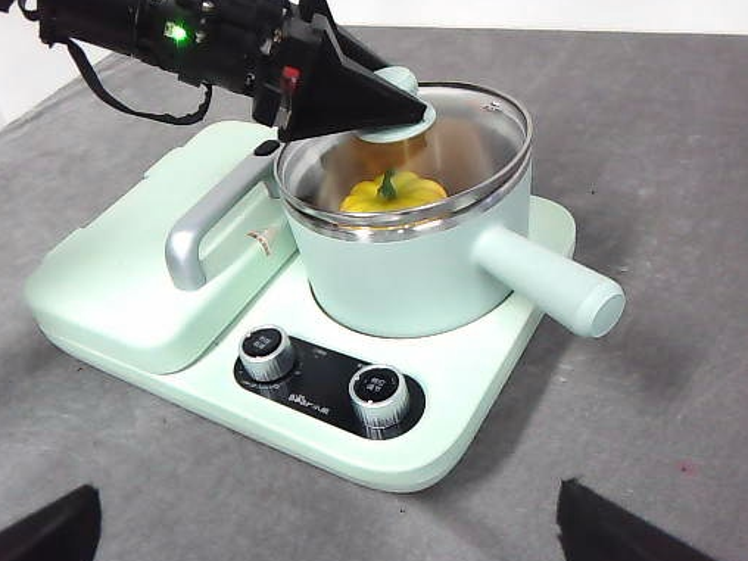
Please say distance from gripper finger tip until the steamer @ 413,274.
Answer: 27.3 centimeters from the fingertips.
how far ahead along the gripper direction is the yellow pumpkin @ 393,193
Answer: Close to 34.6 centimeters.
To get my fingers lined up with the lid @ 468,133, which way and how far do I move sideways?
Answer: 9.1 centimeters to the right to line up with the lid @ 468,133.
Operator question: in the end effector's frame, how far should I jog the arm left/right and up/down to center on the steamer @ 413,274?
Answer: The sideways and vertical offset from the gripper's axis to the steamer @ 413,274 is 4.9 centimeters to the right and 2.8 centimeters down.
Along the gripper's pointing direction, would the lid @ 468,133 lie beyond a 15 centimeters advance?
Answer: yes
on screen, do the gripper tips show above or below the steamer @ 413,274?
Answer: The gripper tips appear below the steamer @ 413,274 in the photo.
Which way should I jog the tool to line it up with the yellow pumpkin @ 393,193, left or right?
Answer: That's right.
